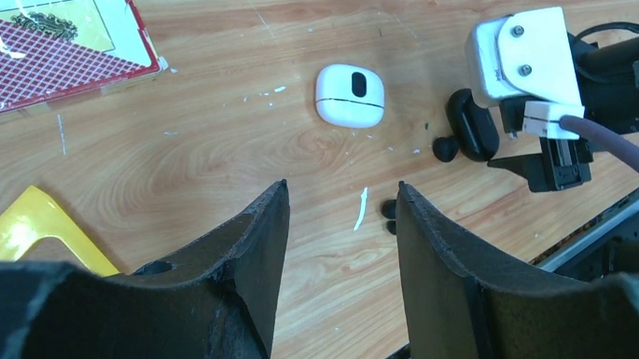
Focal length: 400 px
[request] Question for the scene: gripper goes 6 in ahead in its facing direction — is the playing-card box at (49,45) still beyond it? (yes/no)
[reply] No
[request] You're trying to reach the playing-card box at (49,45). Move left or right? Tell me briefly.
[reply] Measured against the claw, the playing-card box at (49,45) lies left.
